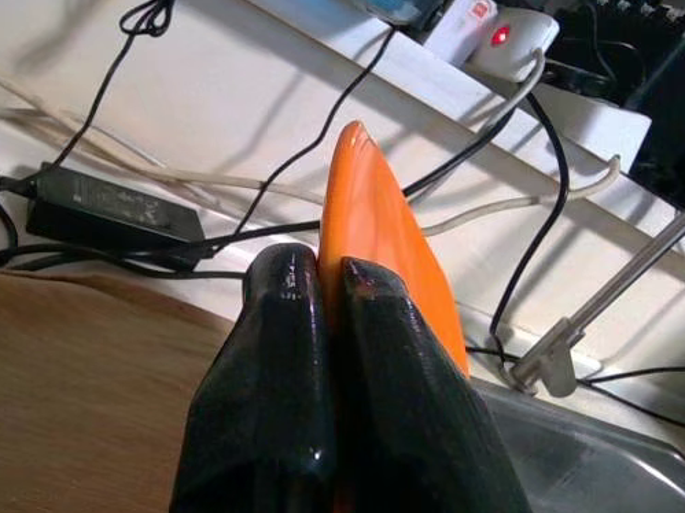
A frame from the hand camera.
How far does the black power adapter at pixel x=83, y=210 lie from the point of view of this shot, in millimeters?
400
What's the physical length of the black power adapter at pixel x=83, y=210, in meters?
0.131
